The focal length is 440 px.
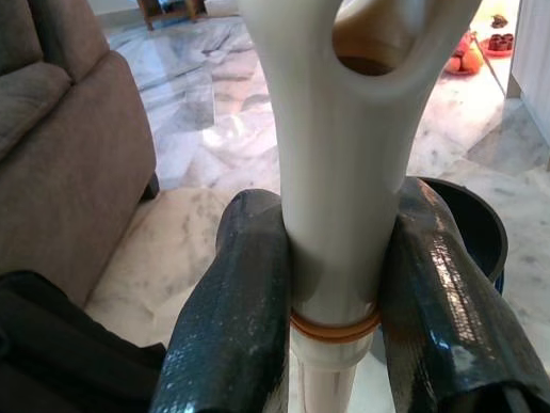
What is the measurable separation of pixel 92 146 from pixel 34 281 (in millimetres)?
323

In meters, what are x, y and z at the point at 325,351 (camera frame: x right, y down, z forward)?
(0.011, 0.032, 0.099)

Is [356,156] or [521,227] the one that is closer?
[356,156]

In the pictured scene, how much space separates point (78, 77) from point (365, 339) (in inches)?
40.86

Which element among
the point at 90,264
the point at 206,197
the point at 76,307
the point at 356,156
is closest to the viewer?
the point at 356,156

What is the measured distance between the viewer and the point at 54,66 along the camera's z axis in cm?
92.8

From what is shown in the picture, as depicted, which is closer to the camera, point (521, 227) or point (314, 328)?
point (314, 328)

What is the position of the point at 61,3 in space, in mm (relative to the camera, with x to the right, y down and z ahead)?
(-458, -436, 944)

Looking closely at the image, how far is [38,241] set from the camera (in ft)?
2.823

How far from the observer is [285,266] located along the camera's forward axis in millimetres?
74

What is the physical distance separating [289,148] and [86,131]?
1.004 m

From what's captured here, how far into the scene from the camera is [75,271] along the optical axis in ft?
3.100

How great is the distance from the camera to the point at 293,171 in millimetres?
69

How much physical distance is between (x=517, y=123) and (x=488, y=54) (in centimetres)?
40.2

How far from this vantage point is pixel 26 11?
89.2cm

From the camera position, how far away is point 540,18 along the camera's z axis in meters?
1.051

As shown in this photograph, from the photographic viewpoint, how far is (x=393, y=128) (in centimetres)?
6.3
